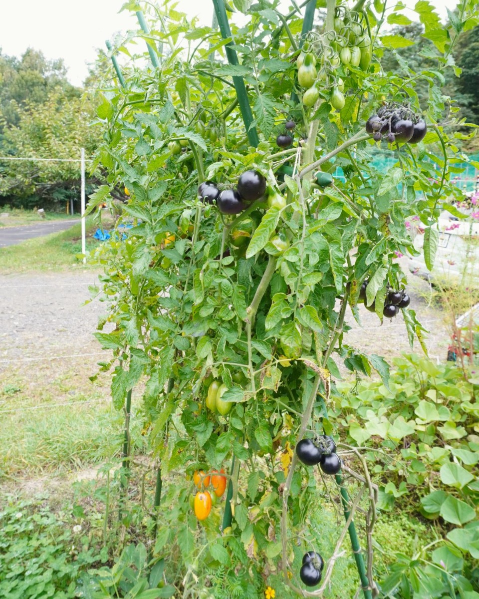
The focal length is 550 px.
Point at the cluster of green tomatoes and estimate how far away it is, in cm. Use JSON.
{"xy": [332, 60], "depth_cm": 107.9}
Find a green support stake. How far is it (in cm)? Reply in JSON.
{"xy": [227, 502], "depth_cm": 136.8}
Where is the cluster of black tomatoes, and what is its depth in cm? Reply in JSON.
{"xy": [236, 195], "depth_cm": 106.4}
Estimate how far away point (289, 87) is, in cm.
118.9
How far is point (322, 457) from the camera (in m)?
1.180
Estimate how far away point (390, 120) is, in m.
1.044
